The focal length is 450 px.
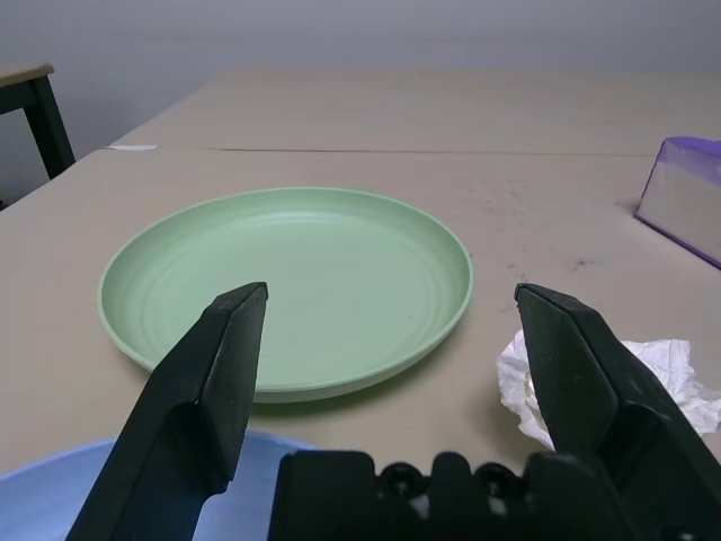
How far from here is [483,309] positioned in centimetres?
24.6

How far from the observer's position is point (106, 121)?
1.306m

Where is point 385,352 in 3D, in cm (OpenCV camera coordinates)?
(1.2, 3.7, 20.7)

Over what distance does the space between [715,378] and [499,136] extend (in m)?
0.420

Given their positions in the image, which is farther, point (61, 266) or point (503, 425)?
point (61, 266)

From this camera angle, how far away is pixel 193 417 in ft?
0.248

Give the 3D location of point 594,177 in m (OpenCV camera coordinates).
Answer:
(0.233, -0.095, 0.437)

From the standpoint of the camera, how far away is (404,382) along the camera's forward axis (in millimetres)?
199

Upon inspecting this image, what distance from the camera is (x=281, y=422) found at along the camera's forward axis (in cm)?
18.1

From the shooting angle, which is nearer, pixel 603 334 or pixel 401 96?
pixel 603 334

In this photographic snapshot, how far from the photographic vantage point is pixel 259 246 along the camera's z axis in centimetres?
29.6

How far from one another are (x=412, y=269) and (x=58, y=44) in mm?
1373

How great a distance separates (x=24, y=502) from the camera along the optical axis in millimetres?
132

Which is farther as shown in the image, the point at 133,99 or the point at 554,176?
the point at 133,99

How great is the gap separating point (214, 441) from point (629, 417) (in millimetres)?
74

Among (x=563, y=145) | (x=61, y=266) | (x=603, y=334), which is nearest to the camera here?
(x=603, y=334)

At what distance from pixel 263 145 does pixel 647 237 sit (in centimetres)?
40.4

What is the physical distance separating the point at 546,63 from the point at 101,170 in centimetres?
99.4

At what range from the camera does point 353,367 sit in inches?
7.83

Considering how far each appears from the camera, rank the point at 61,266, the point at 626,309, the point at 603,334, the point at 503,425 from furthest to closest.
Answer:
the point at 61,266 → the point at 626,309 → the point at 503,425 → the point at 603,334

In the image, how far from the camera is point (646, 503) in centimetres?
7.5

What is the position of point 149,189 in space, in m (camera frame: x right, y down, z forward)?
(-0.191, -0.076, 0.403)

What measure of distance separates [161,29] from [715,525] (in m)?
1.345
